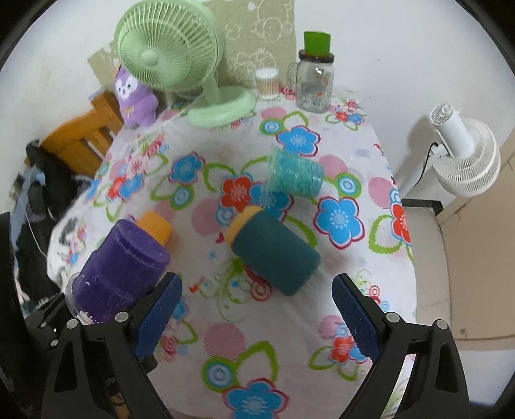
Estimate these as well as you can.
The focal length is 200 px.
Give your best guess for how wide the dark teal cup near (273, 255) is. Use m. 0.066 m
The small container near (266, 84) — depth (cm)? 38.5 cm
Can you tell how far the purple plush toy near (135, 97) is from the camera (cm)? 37.5 cm
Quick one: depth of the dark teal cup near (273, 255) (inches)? 8.6 in
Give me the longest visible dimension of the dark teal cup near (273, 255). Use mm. 110 mm
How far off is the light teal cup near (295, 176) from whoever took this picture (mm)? 256 mm
